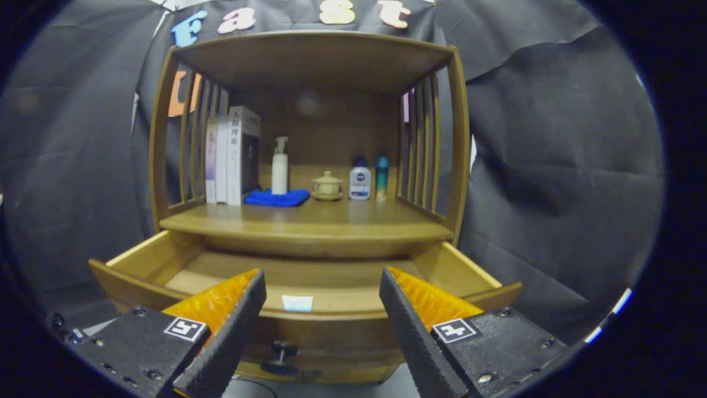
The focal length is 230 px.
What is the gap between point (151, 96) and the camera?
2.303 ft

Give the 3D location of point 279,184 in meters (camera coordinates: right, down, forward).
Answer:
(-0.205, -0.044, 0.617)

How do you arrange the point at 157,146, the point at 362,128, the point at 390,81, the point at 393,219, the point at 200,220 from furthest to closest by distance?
the point at 362,128
the point at 390,81
the point at 393,219
the point at 200,220
the point at 157,146

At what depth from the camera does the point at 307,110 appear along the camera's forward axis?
0.627m

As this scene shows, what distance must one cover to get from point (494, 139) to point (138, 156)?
67.11 inches

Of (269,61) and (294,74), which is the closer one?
(269,61)

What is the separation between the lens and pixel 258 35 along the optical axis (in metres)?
0.257

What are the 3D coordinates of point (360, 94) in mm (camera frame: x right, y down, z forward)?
(28, -364, 633)

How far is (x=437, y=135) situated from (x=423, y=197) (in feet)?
0.528

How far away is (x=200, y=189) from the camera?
1.568ft

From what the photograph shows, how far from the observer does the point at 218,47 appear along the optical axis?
265mm

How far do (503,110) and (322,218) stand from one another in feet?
2.643

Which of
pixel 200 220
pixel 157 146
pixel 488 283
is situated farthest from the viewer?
pixel 200 220

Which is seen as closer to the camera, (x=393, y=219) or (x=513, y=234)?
(x=393, y=219)

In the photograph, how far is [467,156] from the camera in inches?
13.11

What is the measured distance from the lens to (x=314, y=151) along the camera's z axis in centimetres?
65.6

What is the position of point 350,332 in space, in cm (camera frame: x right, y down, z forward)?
(0.1, 14.6, 18.1)

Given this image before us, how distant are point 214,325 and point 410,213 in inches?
19.06

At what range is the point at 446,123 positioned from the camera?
0.827 meters

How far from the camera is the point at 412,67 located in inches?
15.90

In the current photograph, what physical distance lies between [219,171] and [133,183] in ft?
2.925

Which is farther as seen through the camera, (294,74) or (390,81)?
(390,81)

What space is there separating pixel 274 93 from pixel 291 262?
55.4 centimetres
